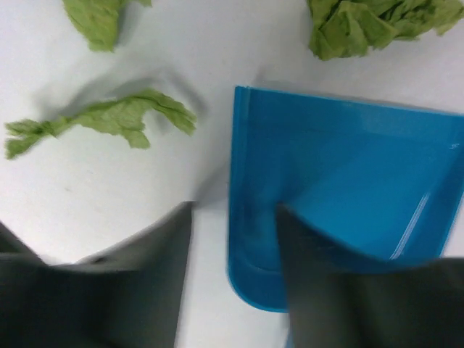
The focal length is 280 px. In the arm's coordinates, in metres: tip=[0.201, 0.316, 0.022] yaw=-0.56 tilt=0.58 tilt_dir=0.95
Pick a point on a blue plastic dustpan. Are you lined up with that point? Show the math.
Blue plastic dustpan: pixel (370, 173)
Spot straight below the gripper: (229, 202)
Error right in the image ≈ 0.071 m
Error up in the image ≈ 0.016 m
Image right, in the arm's axes = (cos(yaw), sin(yaw)) = (cos(-0.56), sin(-0.56)) = (0.847, -0.531)
Image up, in the arm's axes = (-sin(yaw), cos(yaw)) = (0.531, 0.847)
Move = error right × image right + error up × image up = 0.071 × (0.847, -0.531) + 0.016 × (0.531, 0.847) = (0.069, -0.024) m
Target = tip + move = (0.201, 0.316) + (0.069, -0.024) = (0.270, 0.292) m
Distance to move = √(0.069² + (-0.024)²) = 0.073 m
Lined up (within 0.02 m)? 0.073 ≥ 0.02, so no
